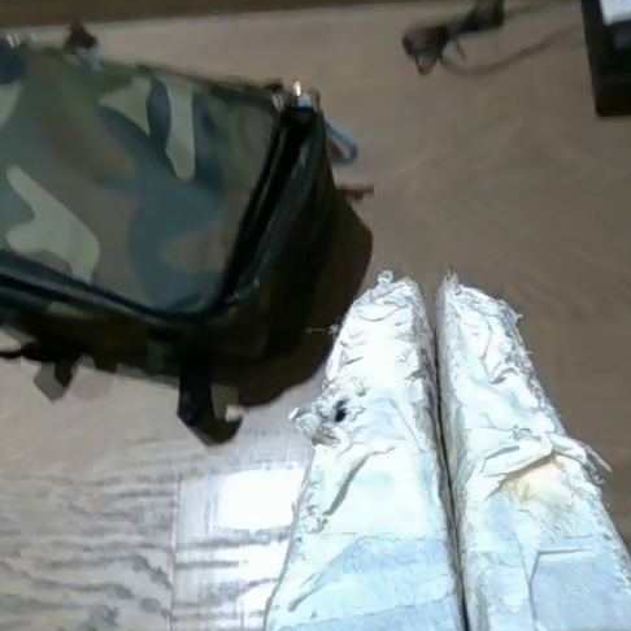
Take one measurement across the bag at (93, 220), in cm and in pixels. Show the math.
Actual span ≈ 26.9 cm
Edges: (56, 361), (135, 65)
Span in the image = sqrt((135 - 56)^2 + (361 - 65)^2) = 306 px
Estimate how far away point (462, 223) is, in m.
0.784
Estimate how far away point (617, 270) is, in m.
0.751
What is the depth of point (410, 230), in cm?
78.6
